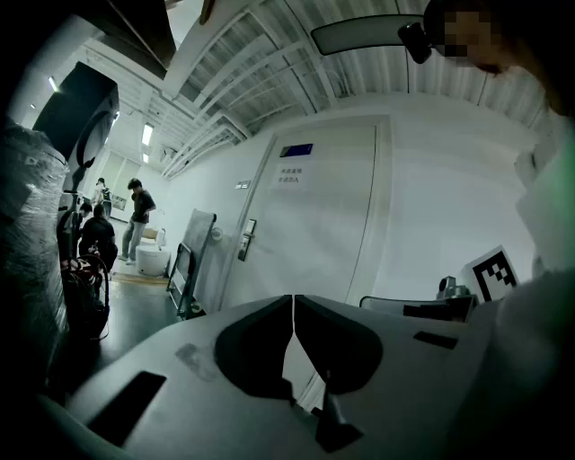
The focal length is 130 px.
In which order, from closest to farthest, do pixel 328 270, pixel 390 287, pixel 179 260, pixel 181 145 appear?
pixel 390 287 < pixel 328 270 < pixel 179 260 < pixel 181 145

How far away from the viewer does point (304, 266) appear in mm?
750

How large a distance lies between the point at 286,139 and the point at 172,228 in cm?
291.5

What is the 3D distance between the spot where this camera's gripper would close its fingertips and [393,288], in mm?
648

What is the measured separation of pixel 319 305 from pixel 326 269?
64.8 centimetres

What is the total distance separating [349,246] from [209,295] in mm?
1309

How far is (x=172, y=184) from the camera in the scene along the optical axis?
3.66 m

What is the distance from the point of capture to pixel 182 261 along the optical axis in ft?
3.87

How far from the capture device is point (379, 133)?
2.330 feet

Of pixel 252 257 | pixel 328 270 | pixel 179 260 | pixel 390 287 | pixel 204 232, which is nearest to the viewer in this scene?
pixel 390 287

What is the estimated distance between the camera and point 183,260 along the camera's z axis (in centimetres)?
117.2

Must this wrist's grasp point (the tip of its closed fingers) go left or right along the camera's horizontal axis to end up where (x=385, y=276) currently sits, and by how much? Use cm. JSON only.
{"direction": "right", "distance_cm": 44.0}

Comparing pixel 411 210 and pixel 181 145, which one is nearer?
pixel 411 210

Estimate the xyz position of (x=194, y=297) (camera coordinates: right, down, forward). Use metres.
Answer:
(-1.098, 0.802, 1.290)

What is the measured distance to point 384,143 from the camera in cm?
68.2

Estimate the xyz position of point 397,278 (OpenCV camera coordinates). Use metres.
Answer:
(0.496, 0.226, 0.507)

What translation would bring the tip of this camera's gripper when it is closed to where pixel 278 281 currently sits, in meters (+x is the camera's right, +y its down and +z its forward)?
(-0.077, 0.273, 0.694)

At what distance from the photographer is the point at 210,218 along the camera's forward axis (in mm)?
1111

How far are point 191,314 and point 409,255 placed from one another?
179.7 centimetres

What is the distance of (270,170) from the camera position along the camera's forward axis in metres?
1.09

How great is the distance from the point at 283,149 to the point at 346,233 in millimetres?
899

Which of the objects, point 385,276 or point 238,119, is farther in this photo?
point 238,119

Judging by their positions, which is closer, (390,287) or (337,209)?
(390,287)

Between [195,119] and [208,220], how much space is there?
5.059 ft

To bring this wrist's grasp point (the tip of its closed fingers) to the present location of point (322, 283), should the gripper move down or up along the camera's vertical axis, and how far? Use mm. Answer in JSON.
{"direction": "down", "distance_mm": 235}

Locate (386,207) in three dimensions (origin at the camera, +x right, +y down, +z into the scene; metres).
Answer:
(0.502, -0.112, 0.609)

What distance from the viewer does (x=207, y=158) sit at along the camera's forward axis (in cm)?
225.4
